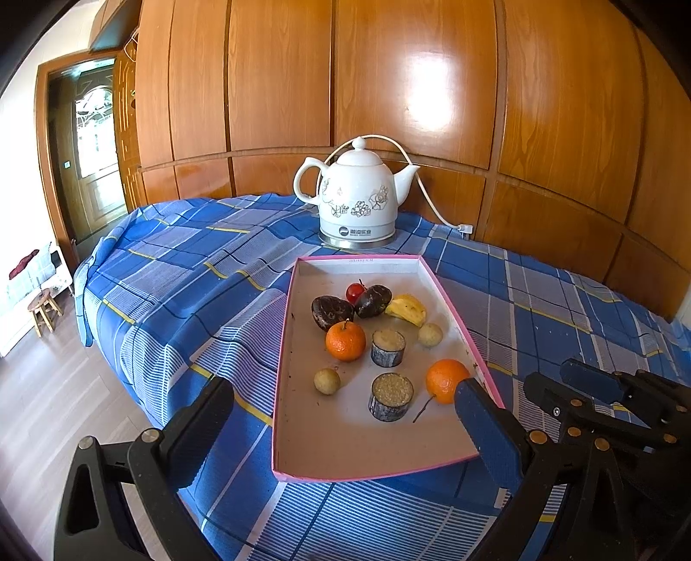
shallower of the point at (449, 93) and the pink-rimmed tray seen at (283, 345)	pink-rimmed tray seen at (283, 345)
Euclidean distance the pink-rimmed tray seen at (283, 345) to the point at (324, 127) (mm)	564
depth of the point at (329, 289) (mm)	357
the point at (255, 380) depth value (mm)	237
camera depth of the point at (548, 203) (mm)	421
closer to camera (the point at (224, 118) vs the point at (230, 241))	point at (230, 241)
